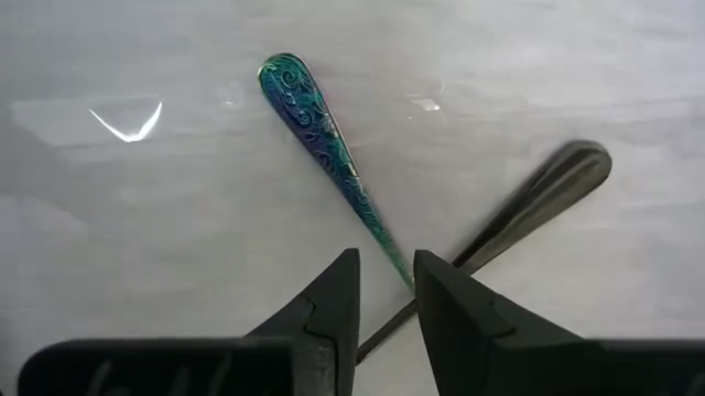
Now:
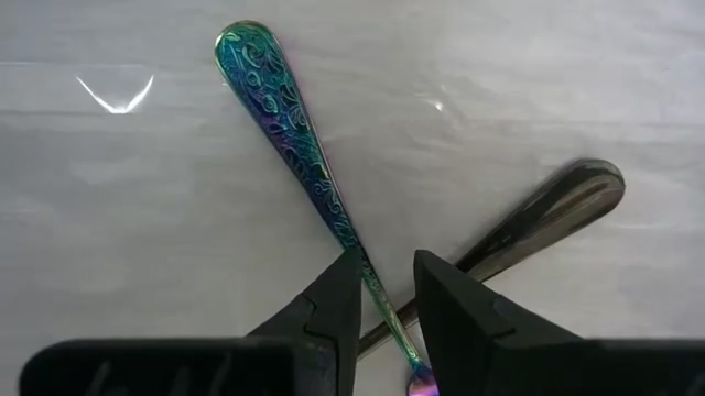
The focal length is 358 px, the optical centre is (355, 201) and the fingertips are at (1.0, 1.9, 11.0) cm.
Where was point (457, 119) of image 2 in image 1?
[463, 119]
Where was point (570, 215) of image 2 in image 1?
[566, 191]
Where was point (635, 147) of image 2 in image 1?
[618, 128]
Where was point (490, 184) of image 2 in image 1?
[494, 170]
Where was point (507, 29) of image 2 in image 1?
[498, 37]
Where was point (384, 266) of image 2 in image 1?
[408, 247]
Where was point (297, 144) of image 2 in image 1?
[329, 149]
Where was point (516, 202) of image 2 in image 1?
[518, 185]
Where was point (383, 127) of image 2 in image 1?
[401, 129]
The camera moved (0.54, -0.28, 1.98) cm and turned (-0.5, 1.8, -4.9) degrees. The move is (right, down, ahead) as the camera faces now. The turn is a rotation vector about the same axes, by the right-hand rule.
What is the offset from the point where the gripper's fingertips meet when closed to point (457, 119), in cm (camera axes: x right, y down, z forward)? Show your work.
In image 1: (463, 119)
Lens distortion: small
Corrected for the turn = (463, 119) rotated by (0.5, -1.8, 4.9) degrees = (458, 125)
Disparity in y = 125 − 119 = 6 px, too small to triangulate
Depth by eye ≈ 10.0 cm
Right of the camera = (x − centre x) × depth / focal length = (457 − 355) × 10.0 / 358 = 2.8 cm
Down from the camera = (y − centre y) × depth / focal length = (119 − 201) × 10.0 / 358 = -2.3 cm
Offset = (right, down, depth) − fingertips = (2.8, -2.3, 10.0) − (1.0, 1.9, 11.0) = (1.8, -4.2, -1.0) cm
If I closed now, would that point be between the fingertips? no
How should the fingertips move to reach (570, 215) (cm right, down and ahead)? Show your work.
In image 1: (566, 191)
Lens distortion: small
Corrected for the turn = (566, 191) rotated by (0.5, -1.8, 4.9) degrees = (551, 205)
Disparity in x = 551 − 570 = -19 px
Pixels from centre = 551 − 355 = 196 px
Depth = (focal length × move right − pixels from centre × move ahead) / disparity = (358 × 0.54 − 196 × 1.98) / (-19) = (193.32 − 388.08) / (-19) = -194.76 / (-19) = 10.3 cm
Right of the camera = (x − centre x) × depth / focal length = (570 − 355) × 10.3 / 358 = 6.2 cm
Down from the camera = (y − centre y) × depth / focal length = (215 − 201) × 10.3 / 358 = 0.4 cm
Offset = (right, down, depth) − fingertips = (6.2, 0.4, 10.3) − (1.0, 1.9, 11.0) = (5.2, -1.5, -0.7) cm
If I closed now, would that point be between the fingertips? no
